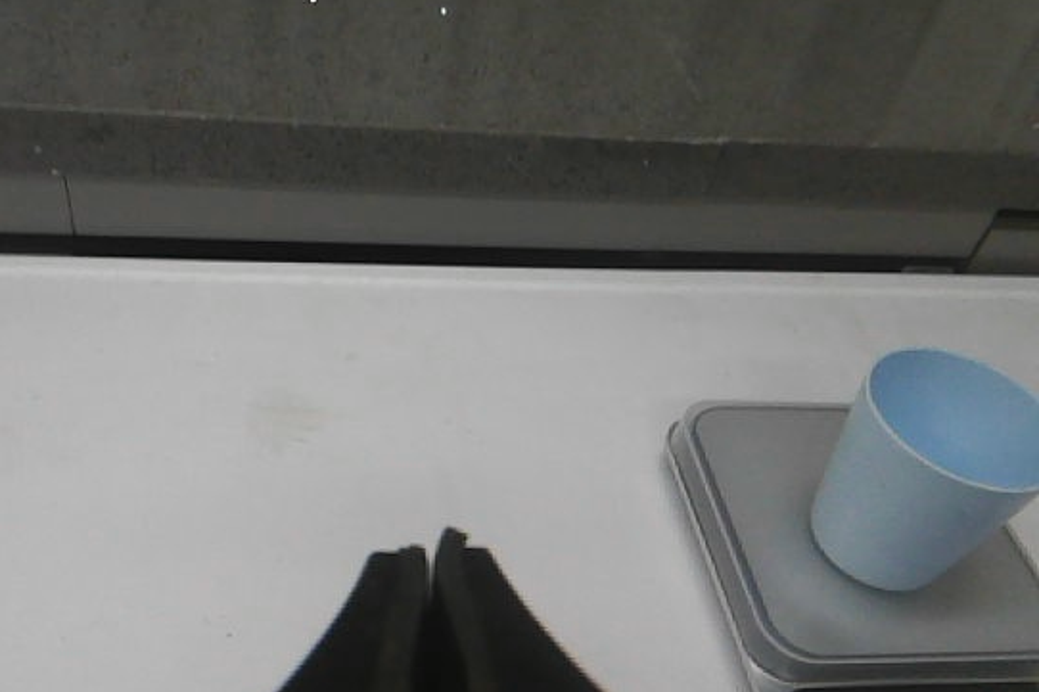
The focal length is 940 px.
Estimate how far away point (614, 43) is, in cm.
61.6
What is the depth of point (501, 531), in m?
0.45
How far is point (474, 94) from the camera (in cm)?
55.1
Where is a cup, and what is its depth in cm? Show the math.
Location: (892, 493)
Edges: (887, 588), (979, 363)
Span in the image = √((979 - 887)² + (588 - 363)²) = 243 px
Actual span ≈ 9.9 cm
Distance from the camera = focal length · actual span / span in the image = 940 · 9.9 / 243 = 38.3 cm
